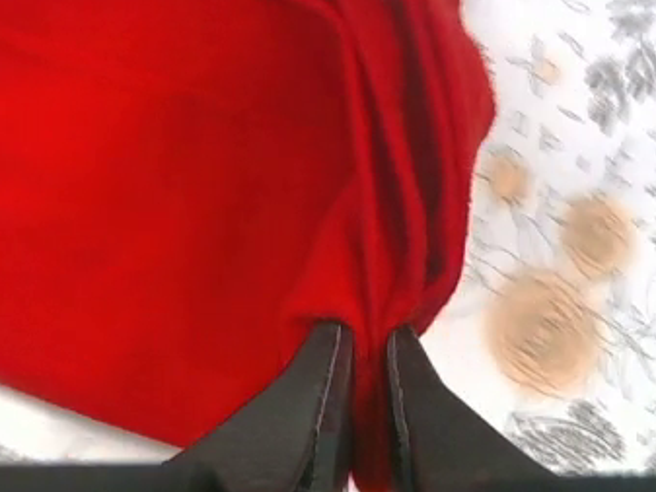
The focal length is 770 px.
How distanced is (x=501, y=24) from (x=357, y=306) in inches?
6.83

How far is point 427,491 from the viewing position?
0.069 meters

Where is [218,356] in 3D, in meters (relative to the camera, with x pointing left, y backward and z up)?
(0.029, -0.210, -0.030)

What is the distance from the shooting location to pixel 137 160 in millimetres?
224

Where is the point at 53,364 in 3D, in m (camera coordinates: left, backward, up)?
(0.072, -0.204, -0.031)

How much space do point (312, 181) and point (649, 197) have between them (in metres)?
0.131

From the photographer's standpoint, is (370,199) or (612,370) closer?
(370,199)

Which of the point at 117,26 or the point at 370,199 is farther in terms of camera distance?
the point at 117,26

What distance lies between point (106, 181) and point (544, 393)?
149mm

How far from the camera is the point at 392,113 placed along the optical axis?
150 mm

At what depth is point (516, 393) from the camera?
23.9 centimetres

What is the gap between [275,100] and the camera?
234 millimetres

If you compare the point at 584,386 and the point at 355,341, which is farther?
the point at 584,386

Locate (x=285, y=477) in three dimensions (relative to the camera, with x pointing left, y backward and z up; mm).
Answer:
(4, -74, -22)

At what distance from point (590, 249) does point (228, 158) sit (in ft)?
0.418

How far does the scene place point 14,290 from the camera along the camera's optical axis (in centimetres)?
20.6

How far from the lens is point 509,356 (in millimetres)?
242

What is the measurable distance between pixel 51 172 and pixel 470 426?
0.163 meters

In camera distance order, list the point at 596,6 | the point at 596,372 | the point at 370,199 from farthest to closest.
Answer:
the point at 596,6 > the point at 596,372 > the point at 370,199

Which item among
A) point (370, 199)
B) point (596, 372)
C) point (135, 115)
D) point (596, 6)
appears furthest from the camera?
point (596, 6)

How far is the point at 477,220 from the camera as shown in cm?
25.3

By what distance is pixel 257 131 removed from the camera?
9.12 inches

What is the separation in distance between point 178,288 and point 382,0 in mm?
100
